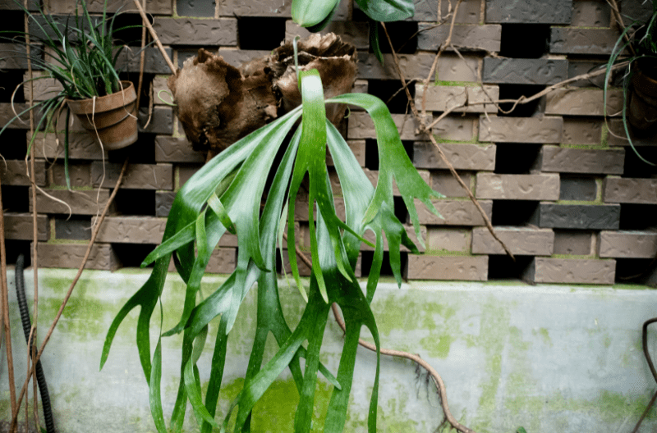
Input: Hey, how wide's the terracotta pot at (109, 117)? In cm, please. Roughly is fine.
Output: Approximately 16 centimeters.
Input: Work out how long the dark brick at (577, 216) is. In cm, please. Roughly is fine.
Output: Approximately 22 centimeters.
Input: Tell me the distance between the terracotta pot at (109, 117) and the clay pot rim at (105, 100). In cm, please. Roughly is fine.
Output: Approximately 4 centimeters.
